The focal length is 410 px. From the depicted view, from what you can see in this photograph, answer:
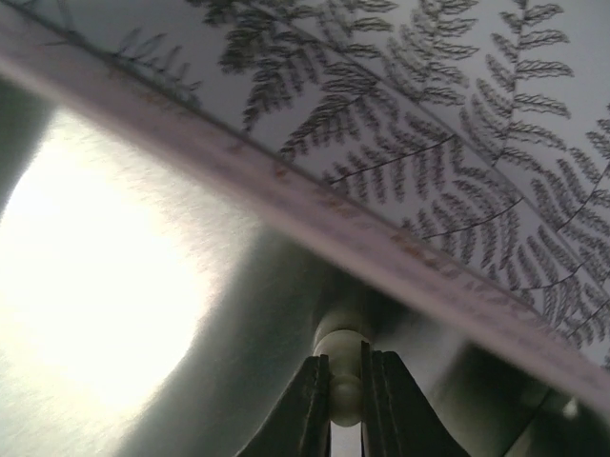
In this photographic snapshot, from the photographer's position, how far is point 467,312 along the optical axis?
0.104 m

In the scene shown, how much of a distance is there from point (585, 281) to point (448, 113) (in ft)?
0.192

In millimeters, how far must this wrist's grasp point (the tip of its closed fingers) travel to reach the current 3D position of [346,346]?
10

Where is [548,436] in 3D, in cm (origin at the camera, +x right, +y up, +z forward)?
(6.8, -5.8, 10.7)

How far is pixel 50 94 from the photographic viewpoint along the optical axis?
103mm

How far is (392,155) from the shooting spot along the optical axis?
0.333ft

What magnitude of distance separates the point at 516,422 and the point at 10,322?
140 millimetres

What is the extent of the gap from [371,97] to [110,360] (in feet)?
0.325

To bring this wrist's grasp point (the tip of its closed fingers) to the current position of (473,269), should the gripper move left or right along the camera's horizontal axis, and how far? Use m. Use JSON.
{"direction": "right", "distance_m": 0.034}

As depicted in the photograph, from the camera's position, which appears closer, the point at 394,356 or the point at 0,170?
the point at 394,356

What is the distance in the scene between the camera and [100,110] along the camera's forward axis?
4.06 inches

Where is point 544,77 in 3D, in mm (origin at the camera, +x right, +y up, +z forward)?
(59, 37, 94)

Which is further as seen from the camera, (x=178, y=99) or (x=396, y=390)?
(x=178, y=99)

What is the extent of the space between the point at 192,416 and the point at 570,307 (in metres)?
0.109

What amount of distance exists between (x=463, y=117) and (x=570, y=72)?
0.028 metres

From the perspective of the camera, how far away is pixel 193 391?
0.382 ft

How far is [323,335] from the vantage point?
0.357 ft

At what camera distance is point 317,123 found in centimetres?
10.2

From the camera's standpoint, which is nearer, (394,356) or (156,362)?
(394,356)

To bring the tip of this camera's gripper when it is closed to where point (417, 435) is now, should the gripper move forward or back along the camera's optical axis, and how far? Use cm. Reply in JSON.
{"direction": "back", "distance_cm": 3.8}

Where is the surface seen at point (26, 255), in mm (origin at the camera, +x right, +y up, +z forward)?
(-72, -7, 113)

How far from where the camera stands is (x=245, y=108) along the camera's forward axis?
103mm

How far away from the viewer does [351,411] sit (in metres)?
0.085

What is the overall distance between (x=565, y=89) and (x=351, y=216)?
0.062m

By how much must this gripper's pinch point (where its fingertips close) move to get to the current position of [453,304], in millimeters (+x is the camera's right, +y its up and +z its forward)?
(28, 15, 9)
